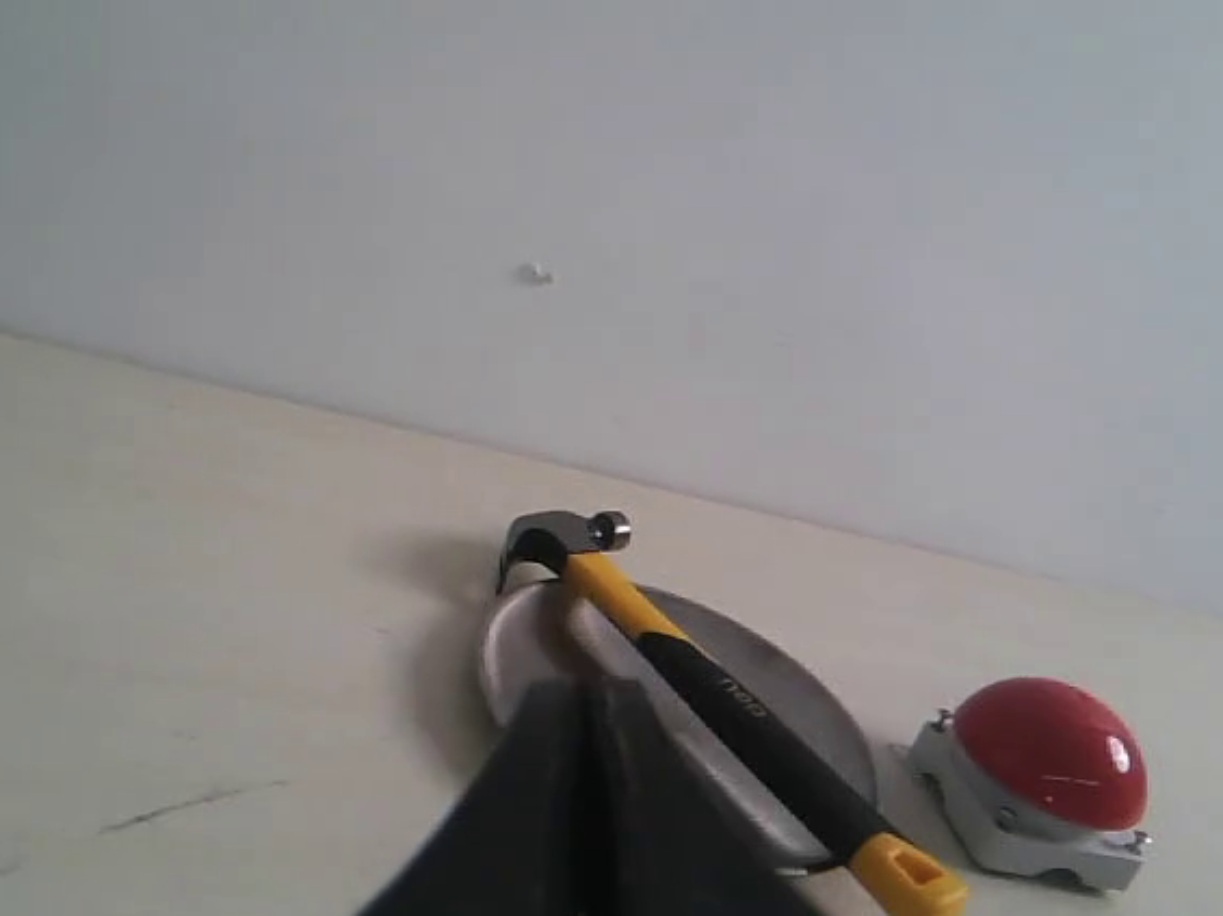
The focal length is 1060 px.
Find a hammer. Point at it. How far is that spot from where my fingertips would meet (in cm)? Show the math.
Where the fingertips would meet: pixel (595, 755), depth ≈ 12.0 cm
Hammer: pixel (918, 893), depth ≈ 39.1 cm
Ahead = object depth - fingertip depth = 39.1 - 12.0 = 27.1 cm
Right of the fingertips ≈ 12.1 cm
Down from the fingertips ≈ 12.2 cm
Distance = √(ahead² + right² + down²) = √(27.1² + 12.1² + 12.2²) = 32.1 cm
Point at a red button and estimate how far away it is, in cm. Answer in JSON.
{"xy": [1040, 735], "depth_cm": 49.9}
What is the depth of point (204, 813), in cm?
37.1
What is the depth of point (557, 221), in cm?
63.9
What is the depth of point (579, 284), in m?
0.664
